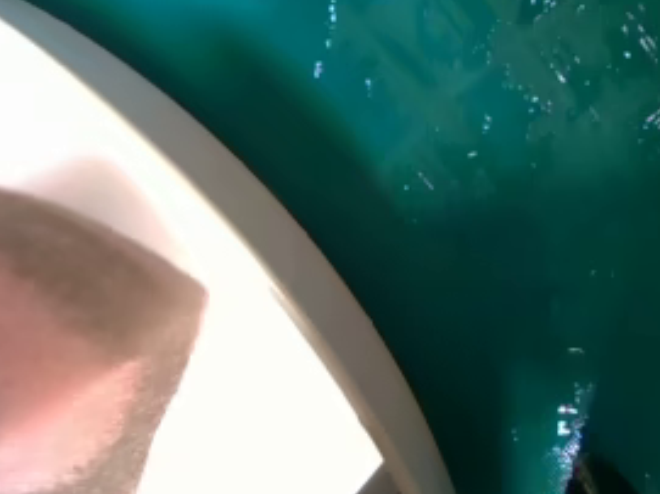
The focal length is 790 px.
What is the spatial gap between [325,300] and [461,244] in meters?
0.017

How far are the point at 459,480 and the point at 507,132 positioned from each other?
47 millimetres

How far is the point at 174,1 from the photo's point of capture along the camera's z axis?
0.308ft

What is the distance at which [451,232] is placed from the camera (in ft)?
0.293

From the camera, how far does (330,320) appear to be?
93 mm

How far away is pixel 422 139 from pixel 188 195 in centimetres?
2.7

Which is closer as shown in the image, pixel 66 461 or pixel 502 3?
pixel 502 3

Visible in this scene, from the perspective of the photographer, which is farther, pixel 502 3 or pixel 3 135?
pixel 3 135

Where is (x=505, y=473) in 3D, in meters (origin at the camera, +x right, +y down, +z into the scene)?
(0.022, 0.029, 0.099)

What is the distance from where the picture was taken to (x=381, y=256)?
95 millimetres

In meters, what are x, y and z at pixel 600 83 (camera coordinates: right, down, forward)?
(0.027, -0.016, 0.076)

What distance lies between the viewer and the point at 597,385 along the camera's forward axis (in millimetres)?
89

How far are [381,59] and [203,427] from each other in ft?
0.185

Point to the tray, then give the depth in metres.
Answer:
[249,441], 0.110 metres

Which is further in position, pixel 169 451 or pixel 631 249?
pixel 169 451

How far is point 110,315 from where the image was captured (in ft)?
0.361

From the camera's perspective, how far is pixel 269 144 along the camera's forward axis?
96mm

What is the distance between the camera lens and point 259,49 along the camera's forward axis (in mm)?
91
